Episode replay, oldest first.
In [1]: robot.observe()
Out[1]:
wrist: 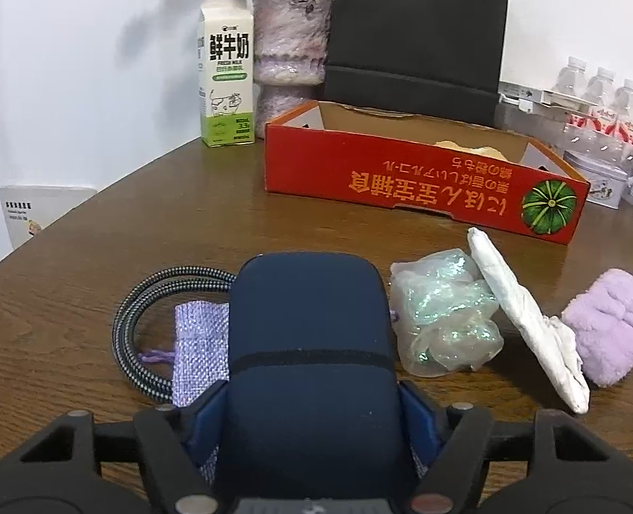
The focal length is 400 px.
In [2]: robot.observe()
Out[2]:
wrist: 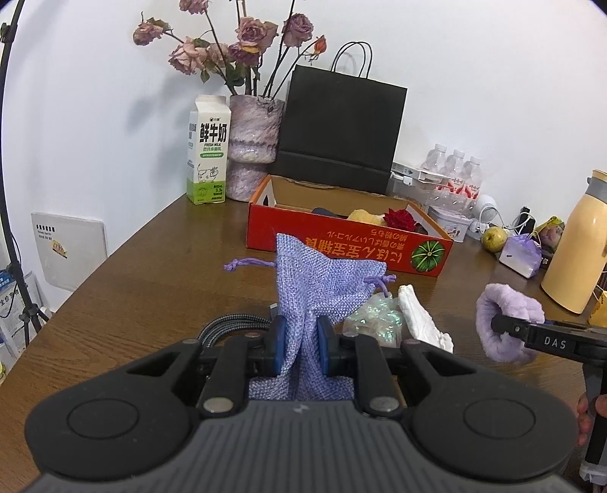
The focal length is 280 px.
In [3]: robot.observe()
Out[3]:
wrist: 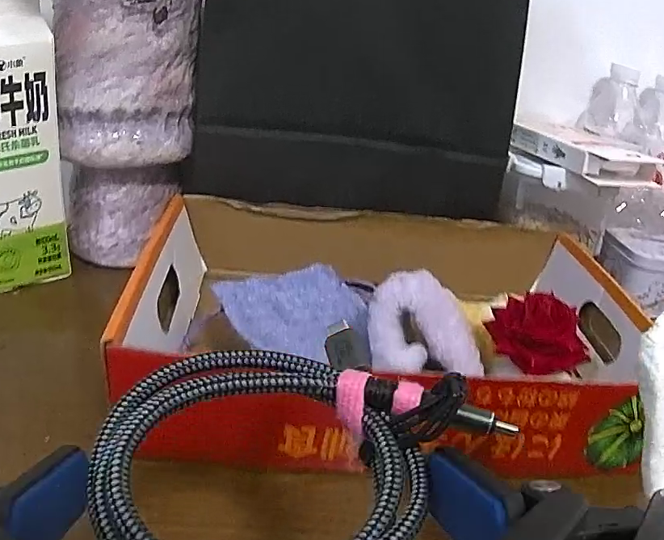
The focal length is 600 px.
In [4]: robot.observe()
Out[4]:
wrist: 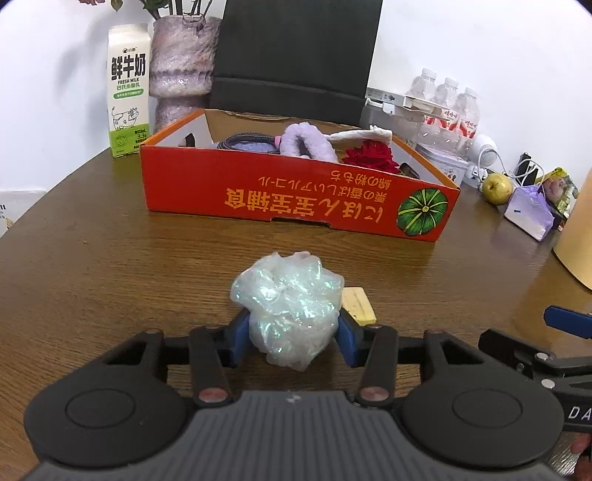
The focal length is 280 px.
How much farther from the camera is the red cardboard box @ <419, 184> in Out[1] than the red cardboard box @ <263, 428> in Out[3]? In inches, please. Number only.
3.2
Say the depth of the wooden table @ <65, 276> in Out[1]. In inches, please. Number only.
10.1
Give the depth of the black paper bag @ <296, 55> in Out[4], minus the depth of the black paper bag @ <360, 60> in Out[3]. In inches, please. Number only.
-3.3
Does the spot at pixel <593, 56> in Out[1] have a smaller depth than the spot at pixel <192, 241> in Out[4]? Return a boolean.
false
